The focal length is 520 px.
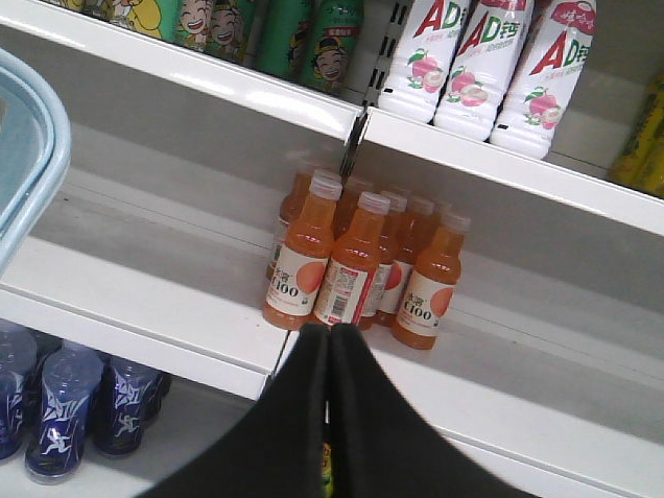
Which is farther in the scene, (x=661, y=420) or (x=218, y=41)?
(x=661, y=420)

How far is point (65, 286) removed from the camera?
23.43 inches

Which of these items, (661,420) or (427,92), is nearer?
(427,92)

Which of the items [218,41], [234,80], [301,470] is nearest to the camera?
[301,470]

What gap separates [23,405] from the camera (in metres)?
0.70

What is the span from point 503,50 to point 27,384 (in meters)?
0.71

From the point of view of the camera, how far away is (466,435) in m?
0.57

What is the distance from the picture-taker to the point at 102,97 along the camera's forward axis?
2.733ft

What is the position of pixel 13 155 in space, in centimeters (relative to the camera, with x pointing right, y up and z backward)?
(-16.8, 5.0, -27.2)

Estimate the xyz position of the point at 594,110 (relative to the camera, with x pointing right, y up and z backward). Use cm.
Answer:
(39.2, 20.8, -77.3)

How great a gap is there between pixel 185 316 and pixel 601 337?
0.68 meters

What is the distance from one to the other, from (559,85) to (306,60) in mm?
348

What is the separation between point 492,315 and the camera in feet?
2.88

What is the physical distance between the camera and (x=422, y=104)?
54.6cm

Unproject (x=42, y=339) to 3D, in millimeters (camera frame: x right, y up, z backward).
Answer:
(-381, -119, -688)

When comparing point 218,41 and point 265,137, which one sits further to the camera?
point 265,137

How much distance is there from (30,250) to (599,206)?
0.65 m

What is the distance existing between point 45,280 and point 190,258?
0.22m

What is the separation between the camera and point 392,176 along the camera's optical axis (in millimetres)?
839

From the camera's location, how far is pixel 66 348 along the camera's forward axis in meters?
0.67

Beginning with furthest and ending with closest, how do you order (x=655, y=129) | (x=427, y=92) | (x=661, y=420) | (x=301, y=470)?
(x=661, y=420) > (x=655, y=129) > (x=427, y=92) > (x=301, y=470)

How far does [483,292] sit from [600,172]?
0.850 ft

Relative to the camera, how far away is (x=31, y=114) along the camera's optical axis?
0.881ft
